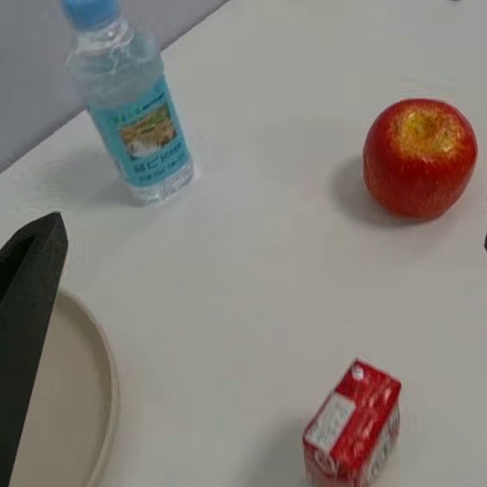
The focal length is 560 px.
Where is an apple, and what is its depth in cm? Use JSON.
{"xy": [419, 142], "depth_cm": 37.3}
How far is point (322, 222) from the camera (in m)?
0.42
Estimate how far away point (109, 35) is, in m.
0.35
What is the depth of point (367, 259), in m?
0.40
